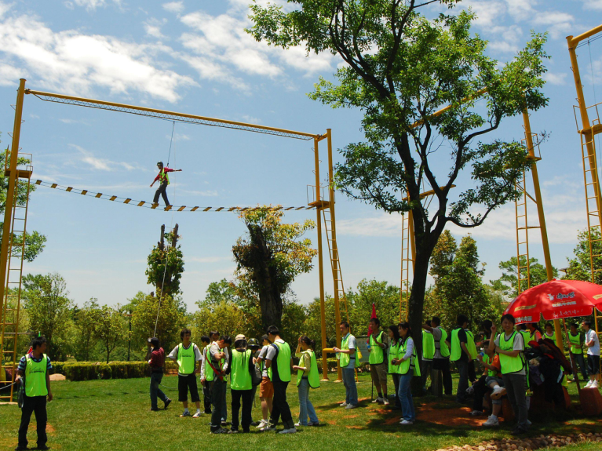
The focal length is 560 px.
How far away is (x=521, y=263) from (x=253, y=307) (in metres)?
13.8

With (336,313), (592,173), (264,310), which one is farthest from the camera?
(264,310)

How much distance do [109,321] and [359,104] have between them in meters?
23.2

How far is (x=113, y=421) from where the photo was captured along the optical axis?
10983mm

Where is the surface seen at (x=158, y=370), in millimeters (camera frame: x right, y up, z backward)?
(-3166, -3214, -12221)

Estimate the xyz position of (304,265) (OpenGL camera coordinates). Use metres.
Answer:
(0.17, -2.02, -28.42)

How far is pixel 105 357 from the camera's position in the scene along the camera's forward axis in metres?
47.8

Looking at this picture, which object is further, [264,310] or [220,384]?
[264,310]

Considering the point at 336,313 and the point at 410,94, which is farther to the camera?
the point at 336,313

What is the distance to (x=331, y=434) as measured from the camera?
928 cm

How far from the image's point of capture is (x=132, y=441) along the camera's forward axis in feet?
29.5

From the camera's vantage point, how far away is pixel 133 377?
24.4m

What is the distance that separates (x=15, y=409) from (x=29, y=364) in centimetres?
506

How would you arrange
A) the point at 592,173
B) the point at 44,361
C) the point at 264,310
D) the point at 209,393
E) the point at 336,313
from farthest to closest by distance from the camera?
the point at 264,310
the point at 336,313
the point at 592,173
the point at 209,393
the point at 44,361

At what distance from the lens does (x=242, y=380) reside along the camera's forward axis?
952cm

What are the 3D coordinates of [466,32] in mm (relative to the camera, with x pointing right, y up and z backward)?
(3776, 4426, -13127)

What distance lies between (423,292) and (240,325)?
1744 cm

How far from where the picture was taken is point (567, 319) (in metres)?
19.6

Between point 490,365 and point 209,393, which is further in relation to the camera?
point 209,393

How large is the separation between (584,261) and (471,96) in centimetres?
1534

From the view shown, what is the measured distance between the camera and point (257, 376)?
31.8 feet

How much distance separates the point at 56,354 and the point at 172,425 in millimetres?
27491

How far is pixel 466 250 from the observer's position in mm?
29034
